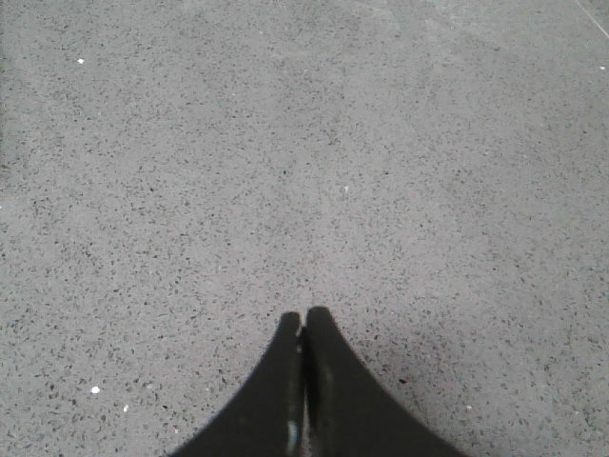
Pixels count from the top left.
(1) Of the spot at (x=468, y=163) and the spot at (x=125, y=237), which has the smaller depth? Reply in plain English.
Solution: Of the two, the spot at (x=468, y=163) and the spot at (x=125, y=237), the one nearest the camera is the spot at (x=125, y=237).
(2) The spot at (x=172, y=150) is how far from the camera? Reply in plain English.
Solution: Measured from the camera, the spot at (x=172, y=150) is 13.6 in away.
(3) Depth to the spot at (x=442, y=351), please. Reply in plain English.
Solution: The distance between the lens and the spot at (x=442, y=351) is 11.2 in.
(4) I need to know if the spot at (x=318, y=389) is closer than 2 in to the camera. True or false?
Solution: False
